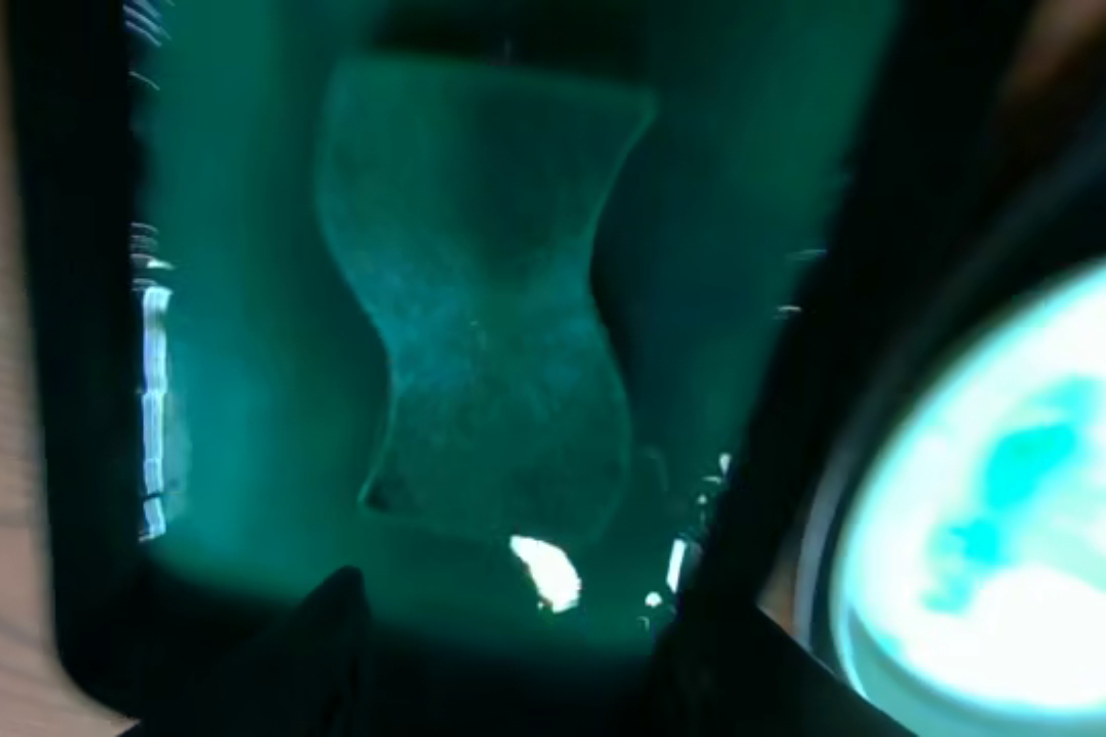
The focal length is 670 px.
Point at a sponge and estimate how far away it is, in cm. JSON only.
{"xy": [490, 349], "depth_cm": 15.1}
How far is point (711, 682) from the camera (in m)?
0.077
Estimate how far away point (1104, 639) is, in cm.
21.2
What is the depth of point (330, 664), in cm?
7.9
